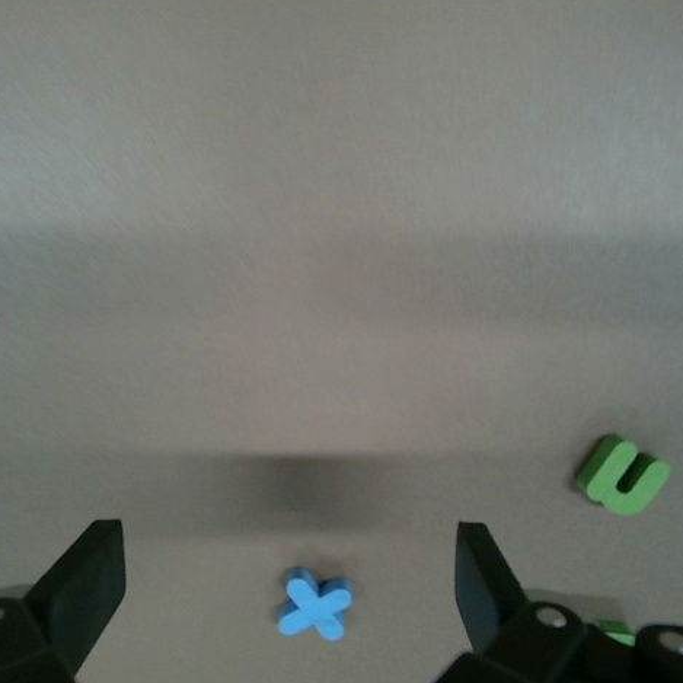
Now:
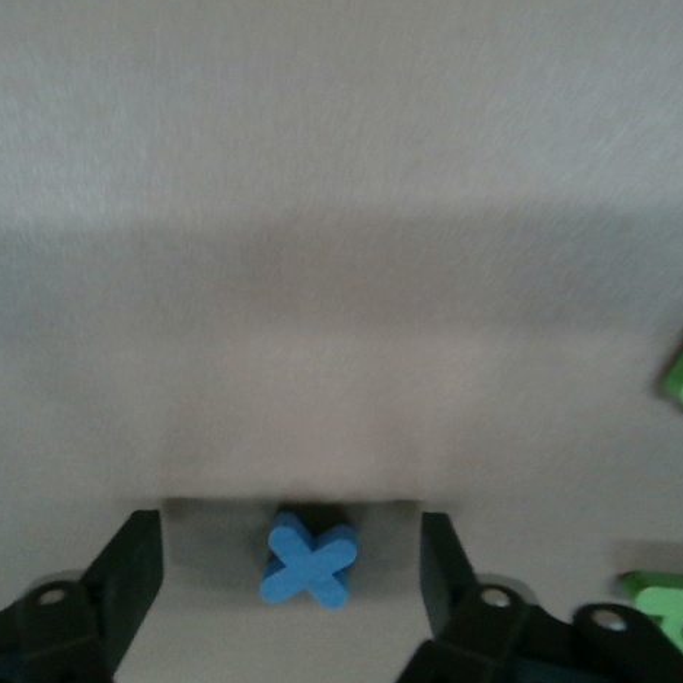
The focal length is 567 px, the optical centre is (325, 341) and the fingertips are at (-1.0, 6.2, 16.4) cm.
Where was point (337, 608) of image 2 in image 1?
[335, 638]
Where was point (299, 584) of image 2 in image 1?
[308, 621]
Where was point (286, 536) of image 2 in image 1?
[300, 586]
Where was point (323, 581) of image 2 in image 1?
[326, 619]
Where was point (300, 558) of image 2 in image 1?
[310, 602]
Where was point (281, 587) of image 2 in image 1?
[295, 623]
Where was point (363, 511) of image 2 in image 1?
[359, 569]
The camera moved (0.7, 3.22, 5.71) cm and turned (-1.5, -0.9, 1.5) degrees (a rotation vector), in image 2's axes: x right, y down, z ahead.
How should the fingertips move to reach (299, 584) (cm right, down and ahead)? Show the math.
In image 1: (308, 621)
Lens distortion: small
Corrected for the turn = (308, 621) rotated by (1.5, 0.9, -1.5) degrees = (324, 603)
Shift in x = 324 - 299 = 25 px
Pixels from centre = 324 - 325 = -1 px
Depth = (focal length * move right - pixels from centre * move ahead) / shift = (567 * 0.7 - (-1) * 5.71) / 25 = (396.9 - (-5.71)) / 25 = 402.61 / 25 = 16.1 cm
Right of the camera = (x - centre x) * depth / focal length = (299 - 325) * 16.1 / 567 = -0.7 cm
Down from the camera = (y - centre y) * depth / focal length = (584 - 341) * 16.1 / 567 = 6.9 cm
Offset = (right, down, depth) - fingertips = (-0.7, 6.9, 16.1) - (-1.0, 6.2, 16.4) = (0.3, 0.7, -0.3) cm
Between the fingers? yes
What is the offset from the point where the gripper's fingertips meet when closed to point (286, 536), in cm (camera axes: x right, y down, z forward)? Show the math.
In image 1: (300, 586)
Lens distortion: small, but there's too little parallax to triangulate reliably
Depth ≈ 14.8 cm
Right of the camera = (x - centre x) * depth / focal length = (286 - 325) * 14.8 / 567 = -1.0 cm
Down from the camera = (y - centre y) * depth / focal length = (536 - 341) * 14.8 / 567 = 5.1 cm
Offset = (right, down, depth) - fingertips = (-1.0, 5.1, 14.8) - (-1.0, 6.2, 16.4) = (0.0, -1.1, -1.6) cm
Between the fingers? maybe
